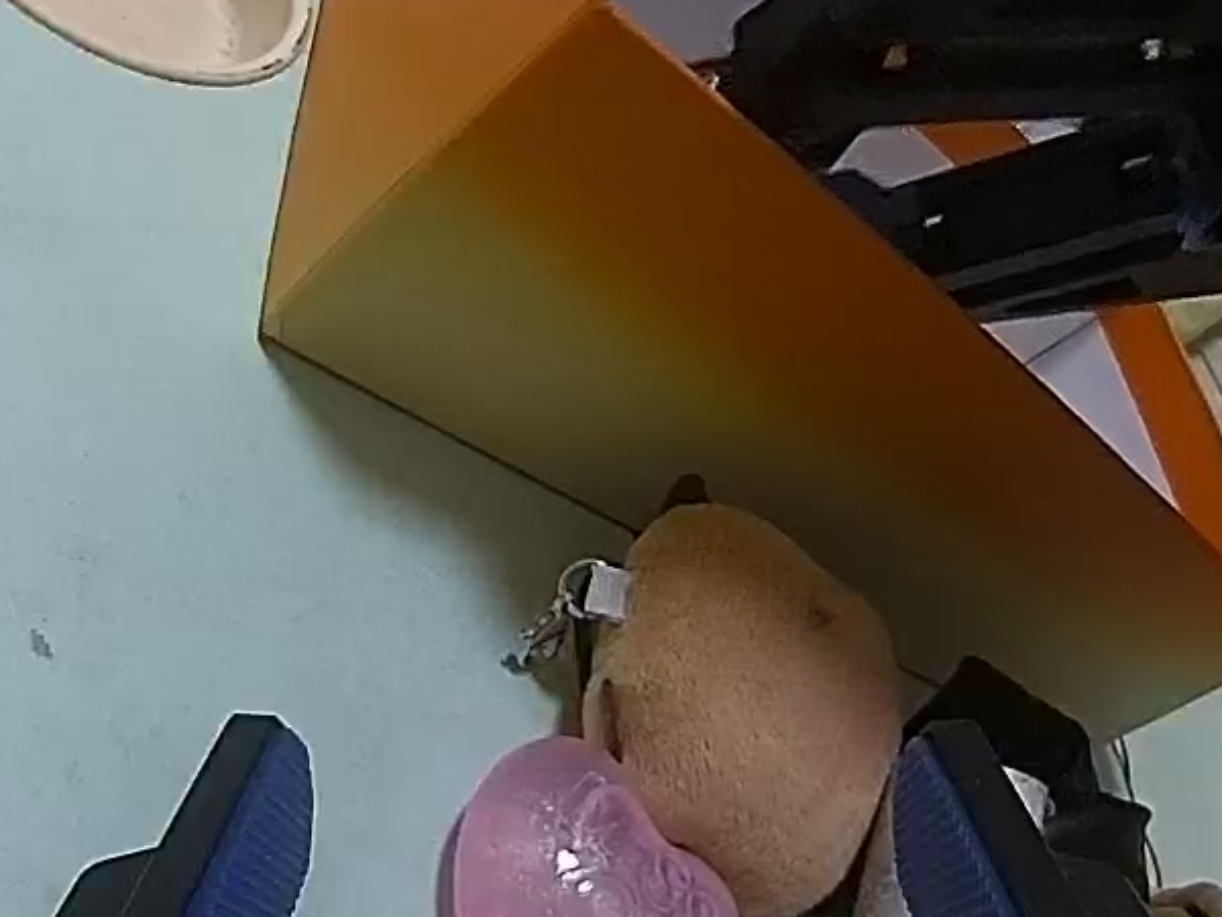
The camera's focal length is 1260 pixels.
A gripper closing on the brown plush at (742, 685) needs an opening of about 5 cm.
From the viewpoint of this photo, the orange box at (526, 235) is 16 cm away.
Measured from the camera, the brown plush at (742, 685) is 16 cm away.
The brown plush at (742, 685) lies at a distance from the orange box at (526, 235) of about 6 cm.
